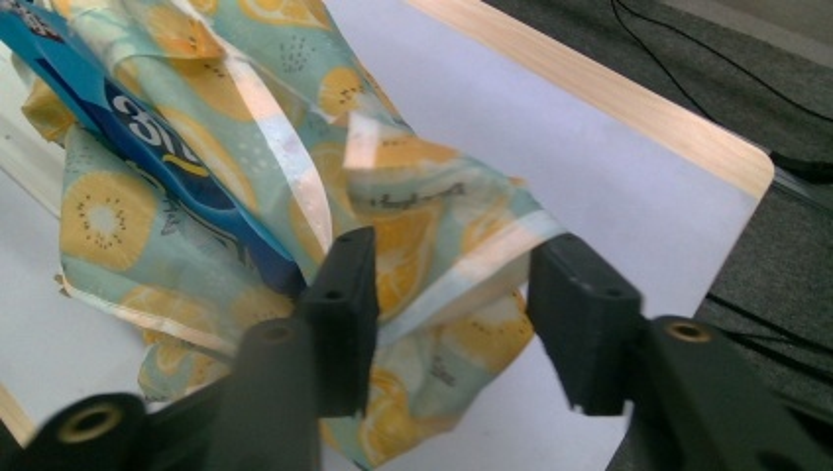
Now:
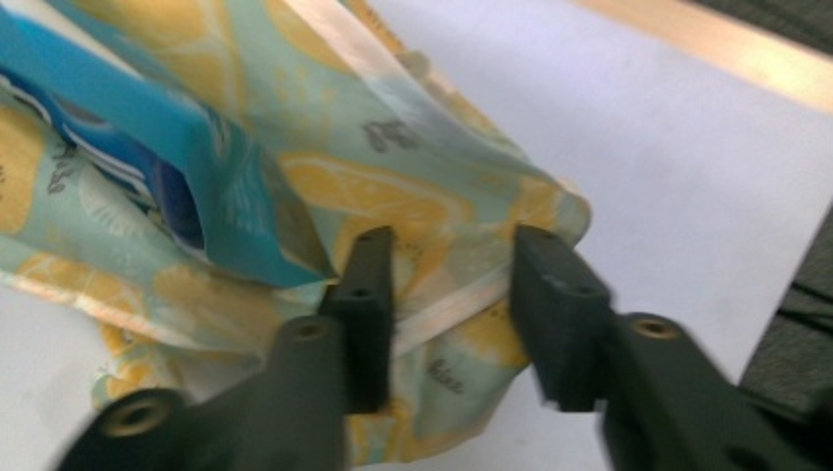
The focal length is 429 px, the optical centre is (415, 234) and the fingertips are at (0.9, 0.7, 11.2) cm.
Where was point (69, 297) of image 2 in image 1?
[158, 322]
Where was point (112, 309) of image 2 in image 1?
[192, 330]
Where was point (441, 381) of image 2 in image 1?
[436, 375]
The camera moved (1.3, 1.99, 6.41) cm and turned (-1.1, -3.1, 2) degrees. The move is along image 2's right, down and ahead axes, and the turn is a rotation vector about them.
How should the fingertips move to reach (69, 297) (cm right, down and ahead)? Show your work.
Match in image 1: (158, 322)
Lens distortion: small
With the camera's turn undone = (158, 322) rotated by (1.1, 3.1, -2) degrees = (192, 319)
Parallax in x = 192 − 69 = 123 px
Pixels from centre = 192 − 415 = -223 px
Depth = (focal length × move right − pixels from centre × move ahead) / parallax = (429 × 1.3 − (-223) × 6.41) / 123 = (557.7 − (-1429.43)) / 123 = 1987.13 / 123 = 16.2 cm
Right of the camera = (x − centre x) × depth / focal length = (69 − 415) × 16.2 / 429 = -13.1 cm
Down from the camera = (y − centre y) × depth / focal length = (297 − 234) × 16.2 / 429 = 2.4 cm
From the fingertips = (right, down, depth) − fingertips = (-13.1, 2.4, 16.2) − (0.9, 0.7, 11.2) = (-14.0, 1.7, 5.0) cm
Would closing now pinch that exact spot? no
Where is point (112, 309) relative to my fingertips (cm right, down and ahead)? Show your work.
Match in image 1: (192, 330)
Lens distortion: small
With the camera's turn undone = (192, 330) rotated by (1.1, 3.1, -2) degrees = (225, 326)
Parallax in x = 225 − 112 = 113 px
Pixels from centre = 225 − 415 = -190 px
Depth = (focal length × move right − pixels from centre × move ahead) / parallax = (429 × 1.3 − (-190) × 6.41) / 113 = (557.7 − (-1217.9)) / 113 = 1775.6 / 113 = 15.7 cm
Right of the camera = (x − centre x) × depth / focal length = (112 − 415) × 15.7 / 429 = -11.1 cm
Down from the camera = (y − centre y) × depth / focal length = (309 − 234) × 15.7 / 429 = 2.7 cm
From the fingertips = (right, down, depth) − fingertips = (-11.1, 2.7, 15.7) − (0.9, 0.7, 11.2) = (-12.0, 2.0, 4.5) cm
Would closing now pinch that exact spot? no
